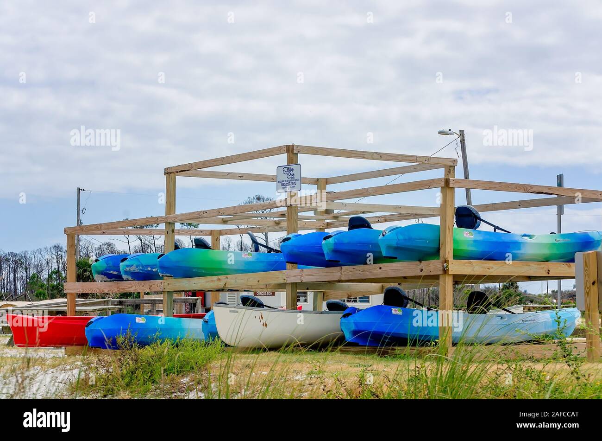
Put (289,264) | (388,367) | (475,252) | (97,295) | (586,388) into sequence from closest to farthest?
(586,388) < (388,367) < (475,252) < (289,264) < (97,295)

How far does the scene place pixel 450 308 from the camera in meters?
9.18

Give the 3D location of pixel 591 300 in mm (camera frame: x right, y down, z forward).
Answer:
(2830, 780, 6840)

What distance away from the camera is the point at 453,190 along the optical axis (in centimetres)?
916

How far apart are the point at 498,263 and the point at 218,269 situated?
17.4 ft

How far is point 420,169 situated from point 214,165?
3.99m

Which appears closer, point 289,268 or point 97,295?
point 289,268

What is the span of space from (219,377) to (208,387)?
147 millimetres

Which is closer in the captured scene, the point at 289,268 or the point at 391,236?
the point at 391,236

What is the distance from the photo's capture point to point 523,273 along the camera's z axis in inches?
380

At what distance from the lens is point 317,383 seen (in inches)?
247

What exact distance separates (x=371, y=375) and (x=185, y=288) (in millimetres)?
6672

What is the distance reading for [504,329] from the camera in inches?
409

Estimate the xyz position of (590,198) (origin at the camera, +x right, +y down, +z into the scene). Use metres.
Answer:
(4.41, -0.34, 10.69)

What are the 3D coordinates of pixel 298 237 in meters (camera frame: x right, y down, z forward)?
(-0.04, 0.27, 11.27)

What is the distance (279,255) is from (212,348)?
4.54 metres

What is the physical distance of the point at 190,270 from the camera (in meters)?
12.7

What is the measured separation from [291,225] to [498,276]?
336 cm

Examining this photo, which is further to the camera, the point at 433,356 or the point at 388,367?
the point at 388,367

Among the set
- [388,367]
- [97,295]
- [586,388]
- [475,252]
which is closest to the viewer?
[586,388]

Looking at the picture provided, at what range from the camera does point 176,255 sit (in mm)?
12719

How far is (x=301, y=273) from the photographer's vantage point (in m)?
11.2

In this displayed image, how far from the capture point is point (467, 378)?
5.04 metres
